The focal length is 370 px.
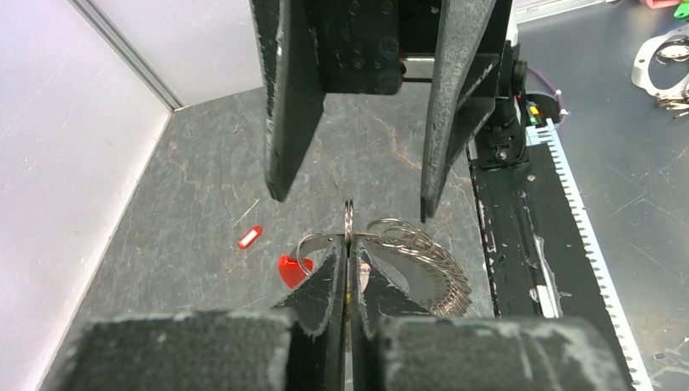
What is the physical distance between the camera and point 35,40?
69.1cm

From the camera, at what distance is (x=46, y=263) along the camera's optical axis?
0.654m

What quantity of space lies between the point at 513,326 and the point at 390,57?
16.0 centimetres

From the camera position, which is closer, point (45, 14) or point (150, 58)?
point (45, 14)

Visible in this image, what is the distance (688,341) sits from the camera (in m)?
0.350

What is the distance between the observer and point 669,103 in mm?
498

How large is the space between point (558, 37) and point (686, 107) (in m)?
0.248

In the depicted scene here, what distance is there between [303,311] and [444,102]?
8.2cm

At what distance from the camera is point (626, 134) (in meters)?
0.498

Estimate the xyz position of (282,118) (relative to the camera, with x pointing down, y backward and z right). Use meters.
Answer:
(-0.029, -0.139, -0.023)

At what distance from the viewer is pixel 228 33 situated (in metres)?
0.827

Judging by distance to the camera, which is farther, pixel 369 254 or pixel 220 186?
pixel 220 186

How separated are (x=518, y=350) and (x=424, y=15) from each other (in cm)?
16.9

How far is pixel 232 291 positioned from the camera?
1.869ft

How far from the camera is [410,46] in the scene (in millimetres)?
178

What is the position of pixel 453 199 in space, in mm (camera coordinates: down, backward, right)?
(6, -534, 161)

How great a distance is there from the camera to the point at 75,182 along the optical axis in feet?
2.372

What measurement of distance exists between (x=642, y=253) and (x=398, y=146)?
1.204 feet

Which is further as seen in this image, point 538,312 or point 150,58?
point 150,58

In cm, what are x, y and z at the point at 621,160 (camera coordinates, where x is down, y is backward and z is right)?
(-4.7, -48.0, 37.5)

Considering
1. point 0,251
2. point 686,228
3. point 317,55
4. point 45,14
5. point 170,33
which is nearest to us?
point 317,55

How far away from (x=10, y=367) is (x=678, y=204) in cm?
97.8

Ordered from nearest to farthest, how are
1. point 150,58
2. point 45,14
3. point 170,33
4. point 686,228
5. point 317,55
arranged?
point 317,55, point 686,228, point 45,14, point 170,33, point 150,58
